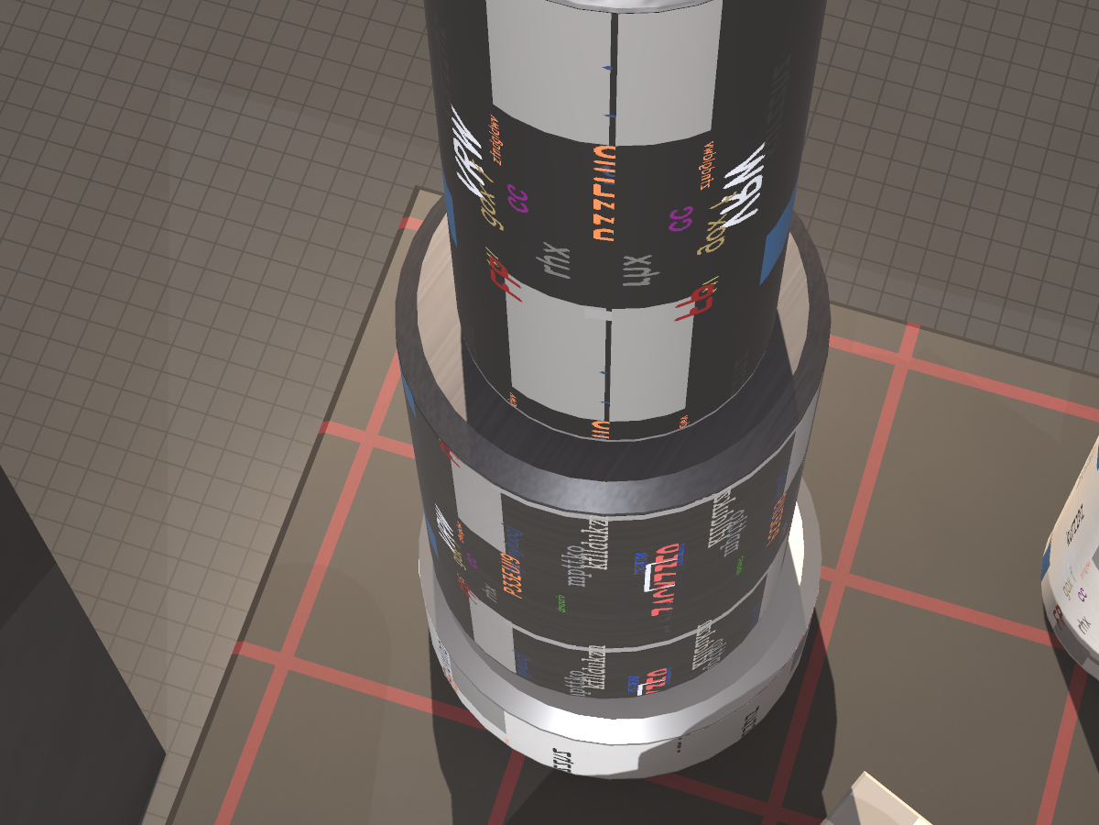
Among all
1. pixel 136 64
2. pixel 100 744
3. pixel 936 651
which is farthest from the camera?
pixel 136 64

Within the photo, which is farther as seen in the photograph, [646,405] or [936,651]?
[936,651]

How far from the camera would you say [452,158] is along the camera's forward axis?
0.337m

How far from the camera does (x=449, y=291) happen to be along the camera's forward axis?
0.408 meters

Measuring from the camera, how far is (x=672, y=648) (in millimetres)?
466

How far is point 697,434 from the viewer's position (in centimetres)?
39.7

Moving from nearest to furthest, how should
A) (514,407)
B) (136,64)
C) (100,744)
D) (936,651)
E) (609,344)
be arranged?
(609,344)
(514,407)
(936,651)
(100,744)
(136,64)

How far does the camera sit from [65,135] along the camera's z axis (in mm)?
1446

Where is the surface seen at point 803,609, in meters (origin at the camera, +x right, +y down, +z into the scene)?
(0.053, 0.041, 0.503)

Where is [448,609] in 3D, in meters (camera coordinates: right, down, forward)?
(-0.021, 0.041, 0.502)

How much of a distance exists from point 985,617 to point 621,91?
0.272 metres

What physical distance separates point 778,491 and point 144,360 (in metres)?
0.999

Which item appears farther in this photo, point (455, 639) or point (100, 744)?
point (100, 744)

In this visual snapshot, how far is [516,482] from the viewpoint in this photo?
1.303 ft

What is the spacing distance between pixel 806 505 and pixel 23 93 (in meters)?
1.037

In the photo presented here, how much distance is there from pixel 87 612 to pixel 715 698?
87.9cm

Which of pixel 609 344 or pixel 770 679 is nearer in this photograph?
pixel 609 344

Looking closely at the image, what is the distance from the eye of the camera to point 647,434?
39.1 centimetres

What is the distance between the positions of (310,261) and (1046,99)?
44.9 cm

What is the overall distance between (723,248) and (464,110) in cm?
4.5

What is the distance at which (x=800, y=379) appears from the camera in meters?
0.402

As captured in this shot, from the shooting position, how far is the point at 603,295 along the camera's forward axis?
34.4cm

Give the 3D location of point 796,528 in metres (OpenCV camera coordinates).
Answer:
(0.052, 0.024, 0.508)
